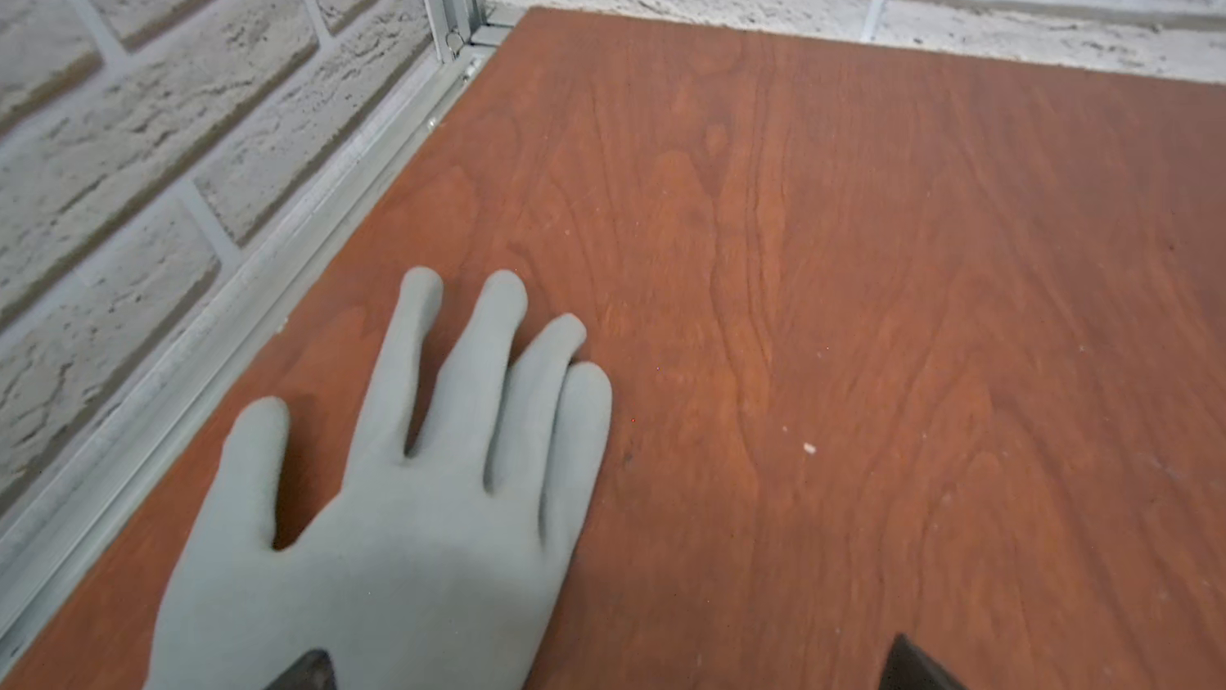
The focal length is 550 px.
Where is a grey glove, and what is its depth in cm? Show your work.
Position in the image: (421, 576)
Endpoints: (203, 507), (544, 629)
Size in pixels = √((544 − 203)² + (629 − 507)²) = 362 px
Actual size ≈ 10.2 cm
Distance from the camera = focal length × actual size / size in pixels = 550 × 10.2 / 362 = 15.5 cm
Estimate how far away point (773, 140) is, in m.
0.285
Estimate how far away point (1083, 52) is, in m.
0.349
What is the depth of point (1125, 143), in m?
0.275
